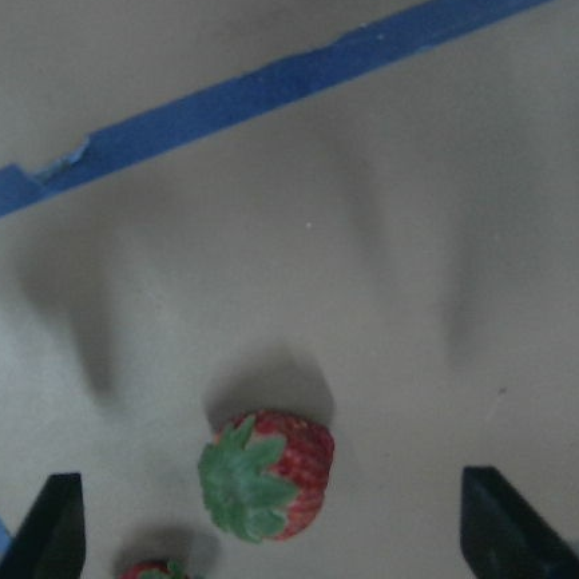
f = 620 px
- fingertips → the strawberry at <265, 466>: 0.016 metres
